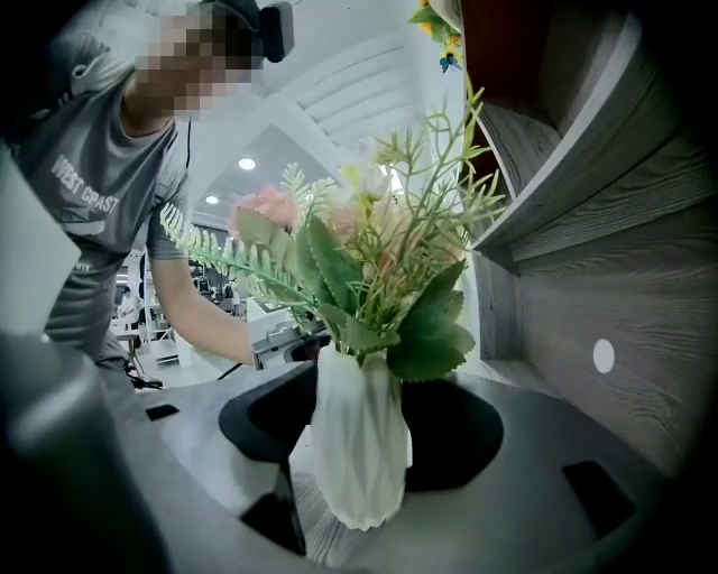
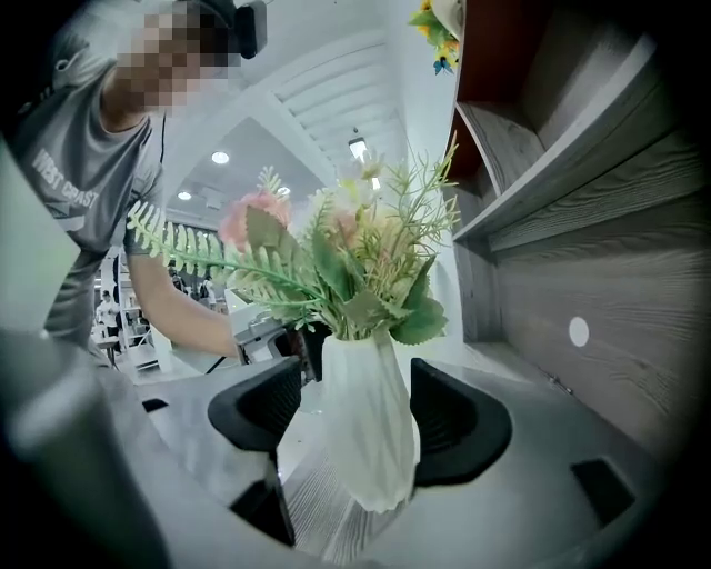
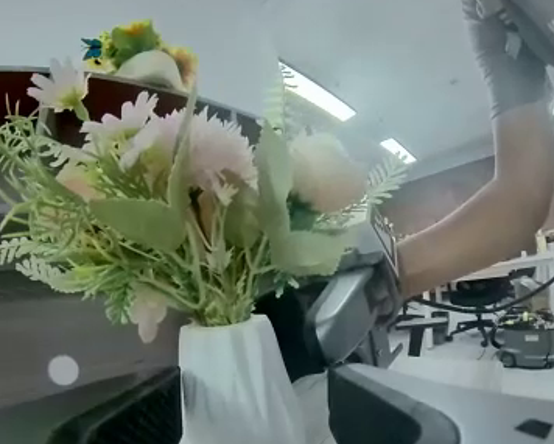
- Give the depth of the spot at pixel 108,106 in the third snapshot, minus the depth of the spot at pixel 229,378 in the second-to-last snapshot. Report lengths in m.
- 0.279 metres
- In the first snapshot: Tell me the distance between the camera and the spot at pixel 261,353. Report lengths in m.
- 0.174 metres
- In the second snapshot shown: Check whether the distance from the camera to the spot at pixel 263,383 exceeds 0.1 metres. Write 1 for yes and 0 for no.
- 0
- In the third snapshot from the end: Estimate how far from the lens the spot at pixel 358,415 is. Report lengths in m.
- 0.071 metres
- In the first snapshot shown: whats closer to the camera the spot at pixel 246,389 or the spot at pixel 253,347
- the spot at pixel 246,389
